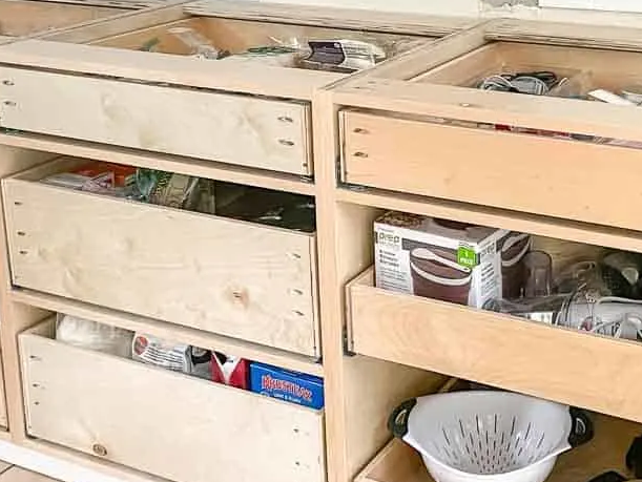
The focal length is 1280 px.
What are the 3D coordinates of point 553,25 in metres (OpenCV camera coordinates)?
(0.39, -0.37, 2.19)

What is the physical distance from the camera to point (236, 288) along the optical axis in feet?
6.68

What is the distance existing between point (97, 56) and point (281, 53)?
343 millimetres

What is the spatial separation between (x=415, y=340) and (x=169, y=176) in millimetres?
598

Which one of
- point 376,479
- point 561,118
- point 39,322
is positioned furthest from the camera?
point 39,322

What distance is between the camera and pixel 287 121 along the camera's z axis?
74.8 inches

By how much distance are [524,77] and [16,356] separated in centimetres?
105

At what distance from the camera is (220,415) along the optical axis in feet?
6.92

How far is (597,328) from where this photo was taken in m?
1.83

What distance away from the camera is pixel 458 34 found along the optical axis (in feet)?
7.07

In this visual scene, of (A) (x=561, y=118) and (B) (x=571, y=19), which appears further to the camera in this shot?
(B) (x=571, y=19)

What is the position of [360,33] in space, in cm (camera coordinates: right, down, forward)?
(7, -38, 234)

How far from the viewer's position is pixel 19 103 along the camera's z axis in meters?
2.20

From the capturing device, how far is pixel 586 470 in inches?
82.1

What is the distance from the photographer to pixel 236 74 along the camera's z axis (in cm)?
196

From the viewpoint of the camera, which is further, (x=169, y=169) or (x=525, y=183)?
(x=169, y=169)

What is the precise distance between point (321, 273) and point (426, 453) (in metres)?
0.32

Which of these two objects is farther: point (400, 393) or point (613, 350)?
point (400, 393)

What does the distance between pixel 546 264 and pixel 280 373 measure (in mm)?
461

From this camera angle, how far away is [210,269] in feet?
6.75

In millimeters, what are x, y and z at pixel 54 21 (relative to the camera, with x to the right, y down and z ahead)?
(-570, -468, 2759)

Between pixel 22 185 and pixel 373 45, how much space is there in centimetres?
66

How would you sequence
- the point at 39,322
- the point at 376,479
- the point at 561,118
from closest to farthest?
the point at 561,118 → the point at 376,479 → the point at 39,322
